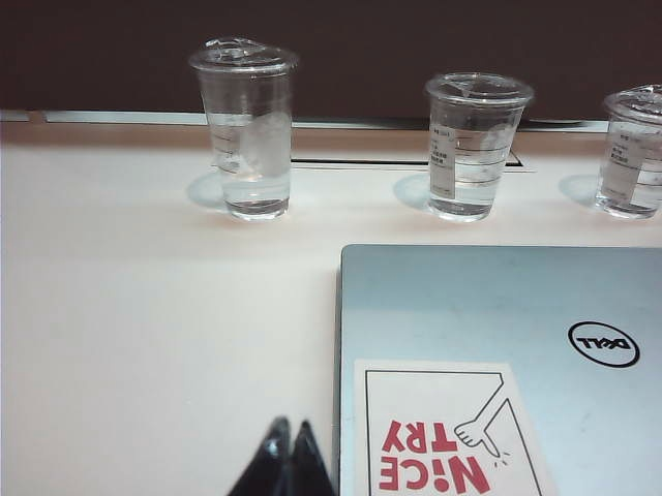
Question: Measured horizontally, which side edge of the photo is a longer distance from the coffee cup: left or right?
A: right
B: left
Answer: B

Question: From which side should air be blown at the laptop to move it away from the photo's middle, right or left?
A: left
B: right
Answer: A

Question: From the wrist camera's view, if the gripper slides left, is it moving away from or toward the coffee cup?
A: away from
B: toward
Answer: A

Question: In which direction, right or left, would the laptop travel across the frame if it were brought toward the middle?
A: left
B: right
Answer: A

